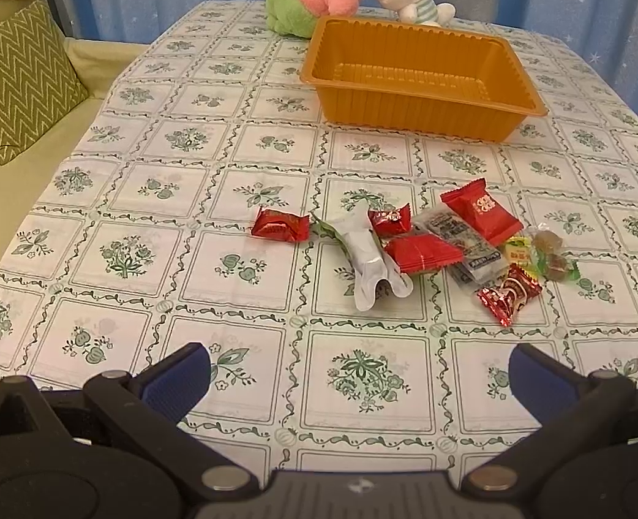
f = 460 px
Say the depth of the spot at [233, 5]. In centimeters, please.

Around 81.3 cm.

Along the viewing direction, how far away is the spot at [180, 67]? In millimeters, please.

The spot at [180, 67] sits about 588 mm away.

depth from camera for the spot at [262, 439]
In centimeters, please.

26.1 cm, roughly.

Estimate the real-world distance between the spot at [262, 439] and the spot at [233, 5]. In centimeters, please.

roughly 84.1 cm

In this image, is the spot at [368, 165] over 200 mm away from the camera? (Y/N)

Y

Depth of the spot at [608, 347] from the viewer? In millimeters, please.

I'd say 302 mm.

